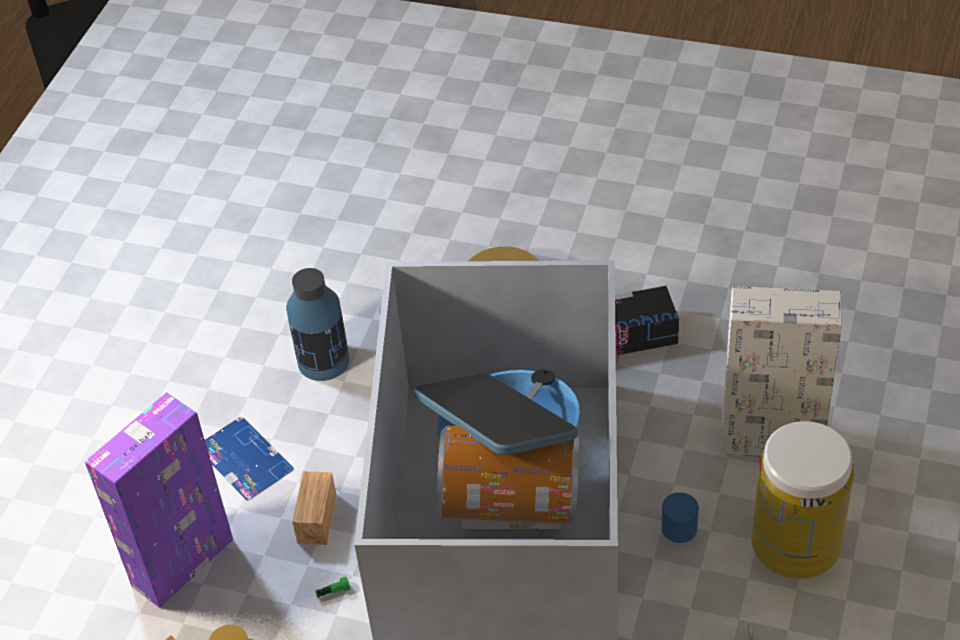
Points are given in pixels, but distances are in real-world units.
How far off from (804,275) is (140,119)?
2.490 feet

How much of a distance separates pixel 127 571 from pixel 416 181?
557 millimetres

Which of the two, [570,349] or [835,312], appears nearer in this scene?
[835,312]

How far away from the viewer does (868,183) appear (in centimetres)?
176.7

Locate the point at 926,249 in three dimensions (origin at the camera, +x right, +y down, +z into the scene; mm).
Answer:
(447, -71, 1699)

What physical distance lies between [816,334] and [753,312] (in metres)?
0.055

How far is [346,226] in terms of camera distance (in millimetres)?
1769

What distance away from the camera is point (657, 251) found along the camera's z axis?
5.638 ft

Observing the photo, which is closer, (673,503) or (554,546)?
(554,546)

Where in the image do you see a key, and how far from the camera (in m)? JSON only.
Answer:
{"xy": [541, 380], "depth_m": 1.467}

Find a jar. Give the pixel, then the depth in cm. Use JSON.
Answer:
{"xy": [802, 499], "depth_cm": 136.4}

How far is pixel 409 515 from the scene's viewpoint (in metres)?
1.512

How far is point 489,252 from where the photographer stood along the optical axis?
1682 mm

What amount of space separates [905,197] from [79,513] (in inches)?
34.78

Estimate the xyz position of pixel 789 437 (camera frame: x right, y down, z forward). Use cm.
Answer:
(25.3, 9.6, 138.7)

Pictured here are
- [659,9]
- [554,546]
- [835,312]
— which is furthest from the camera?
[659,9]

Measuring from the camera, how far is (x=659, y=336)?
5.311ft

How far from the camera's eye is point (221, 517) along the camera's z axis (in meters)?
1.475

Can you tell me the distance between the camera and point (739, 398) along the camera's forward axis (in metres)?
1.479
